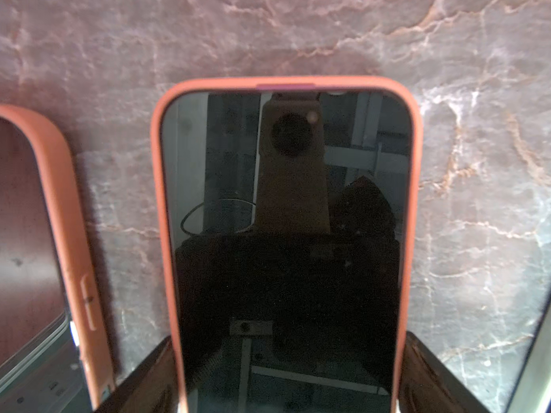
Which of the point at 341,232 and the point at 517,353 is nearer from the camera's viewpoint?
the point at 341,232

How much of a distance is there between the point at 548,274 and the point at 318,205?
96mm

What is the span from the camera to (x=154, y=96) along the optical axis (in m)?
0.083

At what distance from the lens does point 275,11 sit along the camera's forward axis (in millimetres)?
78

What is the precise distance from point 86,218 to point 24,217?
0.016 metres

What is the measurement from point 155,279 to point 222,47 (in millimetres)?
75

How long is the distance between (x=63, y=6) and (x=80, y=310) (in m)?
0.084

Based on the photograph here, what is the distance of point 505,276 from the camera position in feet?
0.320

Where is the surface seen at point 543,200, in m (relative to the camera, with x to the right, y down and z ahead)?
(0.097, -0.002, 0.091)

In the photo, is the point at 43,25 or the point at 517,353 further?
the point at 517,353

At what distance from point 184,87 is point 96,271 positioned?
0.065 m

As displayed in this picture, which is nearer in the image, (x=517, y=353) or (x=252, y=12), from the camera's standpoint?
(x=252, y=12)

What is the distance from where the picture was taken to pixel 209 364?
91 millimetres

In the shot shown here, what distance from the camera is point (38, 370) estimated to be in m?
0.097

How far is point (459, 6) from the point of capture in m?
0.077

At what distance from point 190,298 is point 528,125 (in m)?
0.125

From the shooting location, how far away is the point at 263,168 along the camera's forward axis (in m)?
0.080

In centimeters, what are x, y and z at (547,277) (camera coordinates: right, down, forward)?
(10.4, 2.5, 9.8)

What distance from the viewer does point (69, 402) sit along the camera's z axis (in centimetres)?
10.0

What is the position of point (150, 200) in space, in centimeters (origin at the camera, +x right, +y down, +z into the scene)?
(-4.1, -0.2, 9.0)

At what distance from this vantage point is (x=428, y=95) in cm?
8.3
